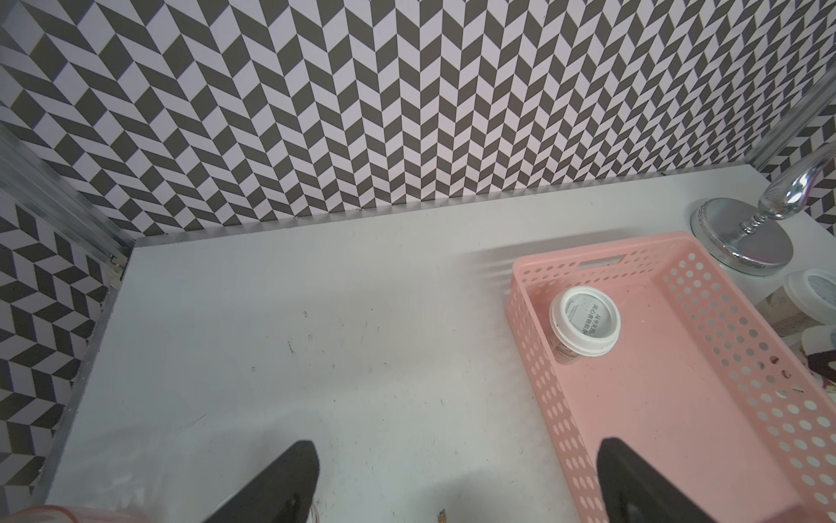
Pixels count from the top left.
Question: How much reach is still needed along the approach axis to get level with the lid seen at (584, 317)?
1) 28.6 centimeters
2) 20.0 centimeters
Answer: 2

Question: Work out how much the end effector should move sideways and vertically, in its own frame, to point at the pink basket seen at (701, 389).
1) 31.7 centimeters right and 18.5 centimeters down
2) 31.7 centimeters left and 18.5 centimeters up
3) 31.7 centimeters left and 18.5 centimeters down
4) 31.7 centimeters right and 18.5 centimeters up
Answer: 1

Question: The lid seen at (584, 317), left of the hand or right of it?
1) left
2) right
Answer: 2

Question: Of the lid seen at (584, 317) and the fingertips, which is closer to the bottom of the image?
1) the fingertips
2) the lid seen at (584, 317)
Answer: 1

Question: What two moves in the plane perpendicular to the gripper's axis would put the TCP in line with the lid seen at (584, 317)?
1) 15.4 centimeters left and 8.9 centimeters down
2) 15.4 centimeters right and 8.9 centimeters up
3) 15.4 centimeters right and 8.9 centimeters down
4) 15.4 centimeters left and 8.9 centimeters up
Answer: 3

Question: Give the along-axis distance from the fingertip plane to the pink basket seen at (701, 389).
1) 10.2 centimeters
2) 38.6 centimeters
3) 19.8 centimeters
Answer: 3

